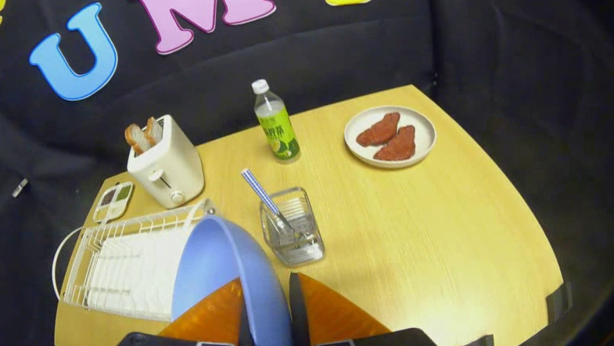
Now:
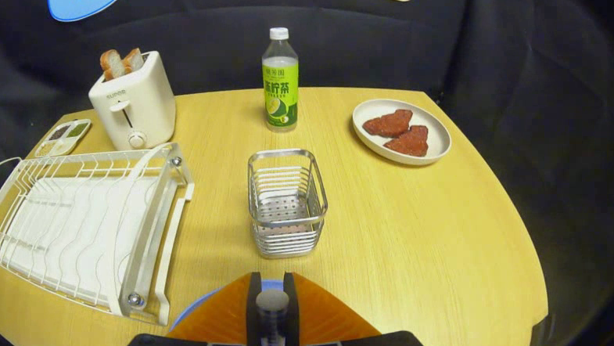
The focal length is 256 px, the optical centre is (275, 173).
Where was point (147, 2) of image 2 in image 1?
[141, 69]
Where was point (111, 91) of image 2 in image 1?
[145, 164]
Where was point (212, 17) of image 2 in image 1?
[202, 71]
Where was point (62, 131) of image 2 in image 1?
[110, 196]
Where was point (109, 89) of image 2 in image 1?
[143, 163]
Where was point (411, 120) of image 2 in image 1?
[399, 122]
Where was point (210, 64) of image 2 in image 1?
[217, 110]
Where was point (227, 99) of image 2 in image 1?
[240, 140]
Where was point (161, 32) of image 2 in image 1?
[166, 93]
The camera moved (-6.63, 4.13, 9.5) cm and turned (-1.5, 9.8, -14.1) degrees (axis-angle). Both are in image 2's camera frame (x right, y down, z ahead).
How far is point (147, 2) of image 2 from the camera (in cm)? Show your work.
Same point in image 1: (141, 69)
Lens distortion: too large to triangulate
Estimated depth ≈ 42.5 cm
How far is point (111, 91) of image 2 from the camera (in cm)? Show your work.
Same point in image 1: (145, 164)
Lens distortion: too large to triangulate
Estimated depth ≈ 33.1 cm
